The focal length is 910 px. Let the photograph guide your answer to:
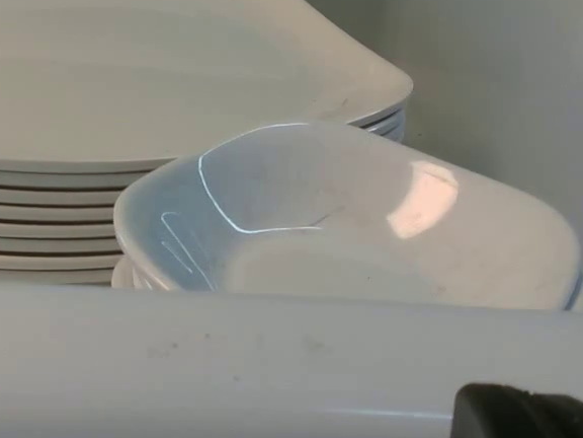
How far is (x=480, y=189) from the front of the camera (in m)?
0.311

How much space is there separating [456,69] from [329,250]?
231mm

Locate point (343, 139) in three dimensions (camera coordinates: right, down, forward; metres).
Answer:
(0.018, -0.028, 0.331)

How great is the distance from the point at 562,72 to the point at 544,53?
21 millimetres

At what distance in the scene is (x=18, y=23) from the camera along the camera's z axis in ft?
1.543

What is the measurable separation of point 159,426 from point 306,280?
0.159 metres

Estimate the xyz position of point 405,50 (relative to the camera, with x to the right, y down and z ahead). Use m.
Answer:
(0.072, -0.107, 0.595)

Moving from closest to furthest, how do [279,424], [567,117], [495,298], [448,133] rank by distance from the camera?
1. [279,424]
2. [495,298]
3. [567,117]
4. [448,133]

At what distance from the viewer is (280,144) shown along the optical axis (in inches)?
12.83

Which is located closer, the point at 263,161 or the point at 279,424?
the point at 279,424

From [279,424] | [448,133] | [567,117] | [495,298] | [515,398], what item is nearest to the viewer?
[515,398]

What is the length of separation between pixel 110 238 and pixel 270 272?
0.275 feet

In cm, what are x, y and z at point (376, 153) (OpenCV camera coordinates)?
(3.0, -2.3, 33.0)

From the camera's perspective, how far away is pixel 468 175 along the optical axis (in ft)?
1.037

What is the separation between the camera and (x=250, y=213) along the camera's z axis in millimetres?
313

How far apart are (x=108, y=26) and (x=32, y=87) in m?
0.083

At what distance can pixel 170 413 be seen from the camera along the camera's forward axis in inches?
5.43

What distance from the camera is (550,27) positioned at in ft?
1.350

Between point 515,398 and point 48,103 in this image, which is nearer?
point 515,398

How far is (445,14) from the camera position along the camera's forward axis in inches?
21.01

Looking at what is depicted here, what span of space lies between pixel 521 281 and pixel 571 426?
172 millimetres

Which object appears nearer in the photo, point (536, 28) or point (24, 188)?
point (24, 188)

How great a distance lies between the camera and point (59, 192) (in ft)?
1.095
